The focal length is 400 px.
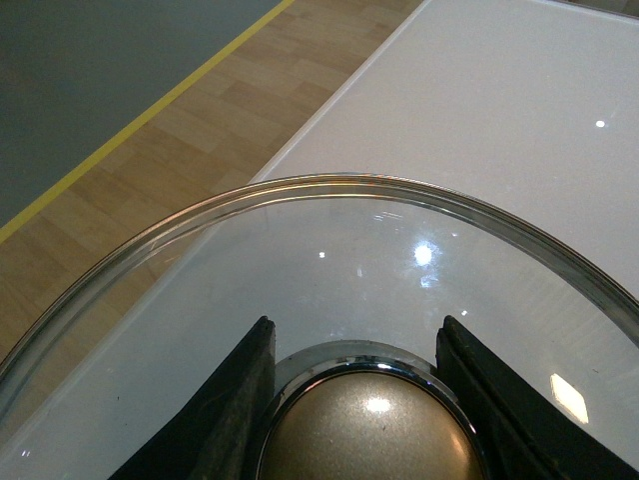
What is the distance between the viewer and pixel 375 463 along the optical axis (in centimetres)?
7.0

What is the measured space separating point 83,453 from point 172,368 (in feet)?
0.199

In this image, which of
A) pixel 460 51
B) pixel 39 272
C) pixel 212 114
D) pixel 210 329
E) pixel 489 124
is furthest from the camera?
pixel 212 114

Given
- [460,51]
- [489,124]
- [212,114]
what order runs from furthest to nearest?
[212,114] > [460,51] > [489,124]

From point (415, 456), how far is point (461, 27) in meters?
0.467

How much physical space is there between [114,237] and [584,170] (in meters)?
1.246

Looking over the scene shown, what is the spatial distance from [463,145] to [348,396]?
1.005ft

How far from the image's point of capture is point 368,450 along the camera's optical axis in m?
0.071

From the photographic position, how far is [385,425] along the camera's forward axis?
7.3 cm

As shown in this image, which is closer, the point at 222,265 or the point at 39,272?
the point at 222,265

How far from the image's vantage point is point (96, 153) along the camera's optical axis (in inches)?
57.50

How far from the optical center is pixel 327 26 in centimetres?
184.4

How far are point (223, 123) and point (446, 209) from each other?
1466 mm

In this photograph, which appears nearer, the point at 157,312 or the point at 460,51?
the point at 157,312

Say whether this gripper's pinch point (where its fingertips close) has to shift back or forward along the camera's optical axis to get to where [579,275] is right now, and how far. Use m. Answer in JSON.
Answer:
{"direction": "forward", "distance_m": 0.053}

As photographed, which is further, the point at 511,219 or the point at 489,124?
the point at 489,124

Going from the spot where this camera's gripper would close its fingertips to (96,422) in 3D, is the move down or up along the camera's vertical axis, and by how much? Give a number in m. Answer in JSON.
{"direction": "down", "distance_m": 0.078}

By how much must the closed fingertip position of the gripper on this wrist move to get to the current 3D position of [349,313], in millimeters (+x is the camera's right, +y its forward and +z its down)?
(11, 149, 21)

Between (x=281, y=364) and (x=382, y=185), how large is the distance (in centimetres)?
11.5

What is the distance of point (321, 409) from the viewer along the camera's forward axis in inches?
2.90

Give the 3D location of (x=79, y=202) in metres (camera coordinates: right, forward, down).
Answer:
(-0.803, 1.328, -0.146)

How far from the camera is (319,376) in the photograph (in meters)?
0.077

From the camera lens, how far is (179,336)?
0.250m

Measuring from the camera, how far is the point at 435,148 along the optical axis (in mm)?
334

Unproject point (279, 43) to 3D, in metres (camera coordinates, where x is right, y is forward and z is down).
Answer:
(-0.179, 1.791, -0.914)

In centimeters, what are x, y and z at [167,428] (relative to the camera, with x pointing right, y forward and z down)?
(-2.5, 6.4, 2.9)

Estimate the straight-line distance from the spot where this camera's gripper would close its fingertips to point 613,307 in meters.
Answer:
0.111
